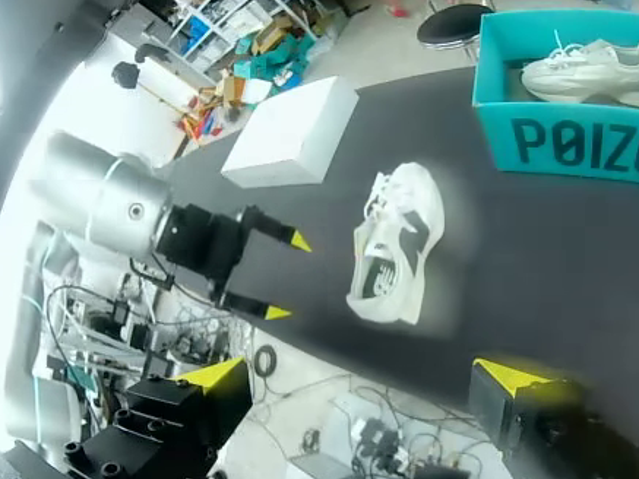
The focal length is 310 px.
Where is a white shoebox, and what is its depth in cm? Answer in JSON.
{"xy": [288, 140], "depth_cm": 69.8}
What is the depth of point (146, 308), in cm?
273.9
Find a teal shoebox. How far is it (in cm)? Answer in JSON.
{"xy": [576, 143], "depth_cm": 34.3}
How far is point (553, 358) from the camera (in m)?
0.347
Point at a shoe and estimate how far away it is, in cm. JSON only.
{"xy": [398, 234], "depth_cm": 46.1}
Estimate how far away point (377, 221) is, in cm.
48.4
